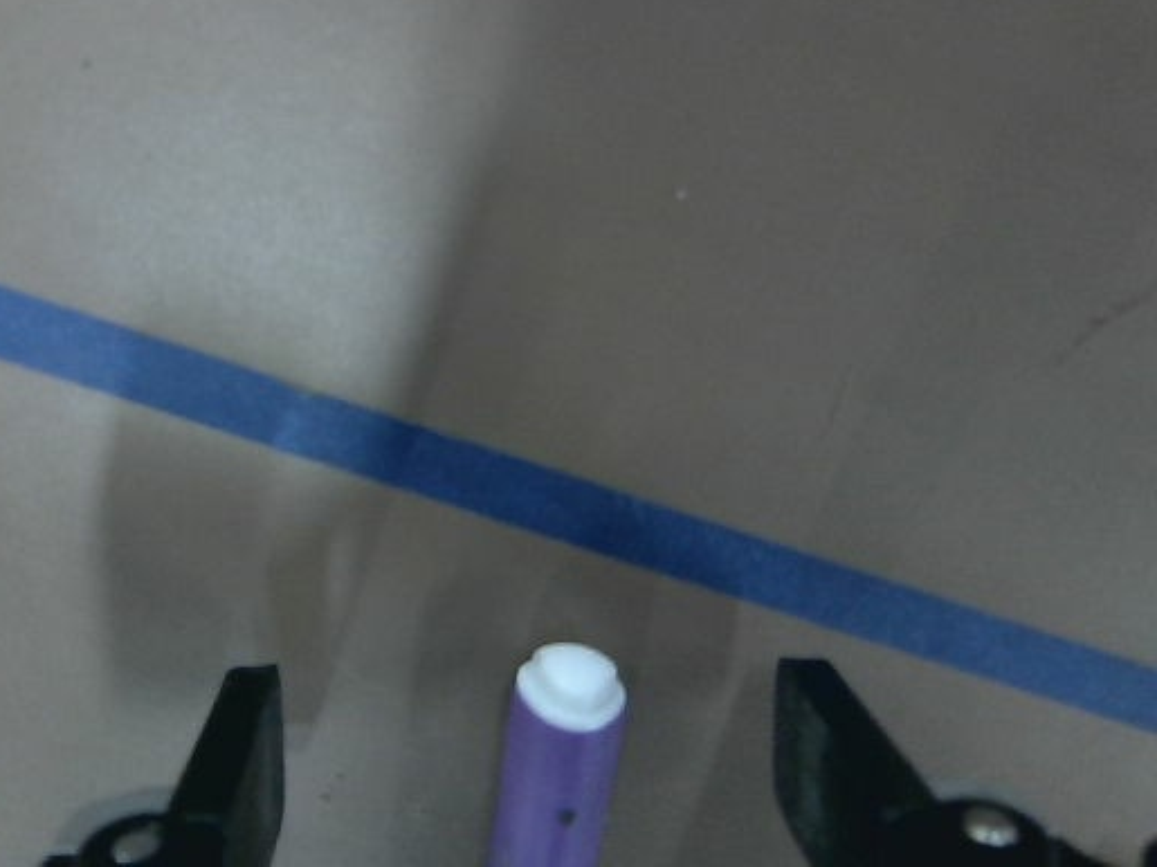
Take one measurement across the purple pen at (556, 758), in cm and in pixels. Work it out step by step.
Actual span ≈ 1.5 cm
Opposite edges: (505, 750), (614, 768)
Span in the image = sqrt((614 - 505)^2 + (768 - 750)^2) = 110 px
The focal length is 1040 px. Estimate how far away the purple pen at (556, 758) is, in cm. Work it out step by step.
Depth = focal length * actual span / span in the image = 1040 * 1.5 / 110 = 14.2 cm
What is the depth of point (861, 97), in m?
0.134
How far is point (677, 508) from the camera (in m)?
0.149
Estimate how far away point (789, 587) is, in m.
0.152
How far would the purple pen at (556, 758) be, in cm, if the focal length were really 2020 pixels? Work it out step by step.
Depth = focal length * actual span / span in the image = 2020 * 1.5 / 110 = 27.5 cm
